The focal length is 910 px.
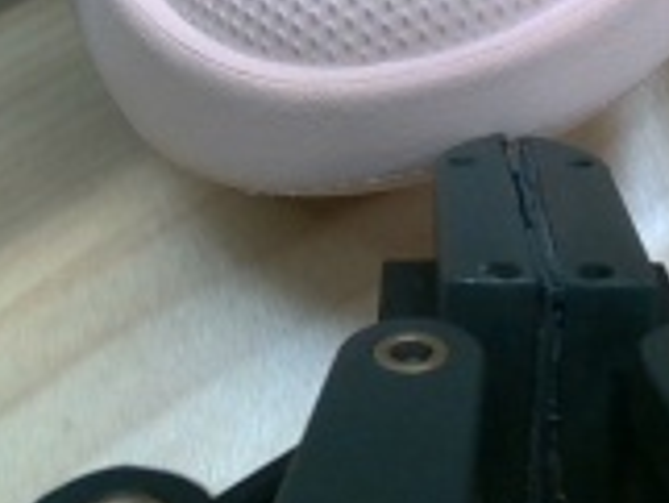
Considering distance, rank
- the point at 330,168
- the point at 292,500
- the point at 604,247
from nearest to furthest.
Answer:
1. the point at 292,500
2. the point at 604,247
3. the point at 330,168

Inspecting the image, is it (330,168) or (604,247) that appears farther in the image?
(330,168)

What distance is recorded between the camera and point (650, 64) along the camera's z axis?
0.343ft

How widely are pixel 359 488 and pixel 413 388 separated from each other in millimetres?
12

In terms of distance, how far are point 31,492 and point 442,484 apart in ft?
0.290

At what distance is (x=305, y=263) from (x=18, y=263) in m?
0.044

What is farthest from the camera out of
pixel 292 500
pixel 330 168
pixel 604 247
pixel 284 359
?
pixel 284 359

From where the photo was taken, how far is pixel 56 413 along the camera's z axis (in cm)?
13.6

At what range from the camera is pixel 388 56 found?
0.110 m

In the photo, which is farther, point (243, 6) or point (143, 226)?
point (143, 226)

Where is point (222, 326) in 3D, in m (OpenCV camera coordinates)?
(-0.016, 0.011, 0.138)

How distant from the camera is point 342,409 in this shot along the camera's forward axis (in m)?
0.069

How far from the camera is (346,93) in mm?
113

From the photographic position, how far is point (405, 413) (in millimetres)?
68

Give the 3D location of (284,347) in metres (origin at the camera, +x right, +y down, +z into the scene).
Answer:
(-0.007, 0.014, 0.135)

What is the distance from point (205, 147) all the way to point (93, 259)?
3.3 centimetres

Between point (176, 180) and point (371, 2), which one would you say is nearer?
point (371, 2)

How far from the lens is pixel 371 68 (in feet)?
0.364

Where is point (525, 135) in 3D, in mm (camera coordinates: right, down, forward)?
(23, -14, 104)

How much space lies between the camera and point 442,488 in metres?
0.060

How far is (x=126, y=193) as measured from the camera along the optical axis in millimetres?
148

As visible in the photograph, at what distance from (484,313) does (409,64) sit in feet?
0.129
